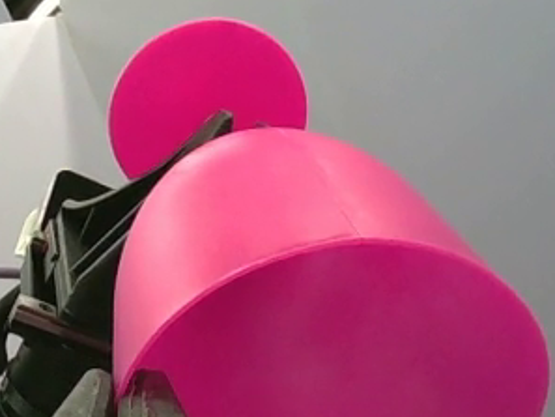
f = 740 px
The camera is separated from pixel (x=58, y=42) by one hundred fifteen centimetres.
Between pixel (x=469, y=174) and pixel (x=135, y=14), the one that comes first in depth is pixel (x=469, y=174).
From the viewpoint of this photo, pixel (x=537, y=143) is eighty-one centimetres away.
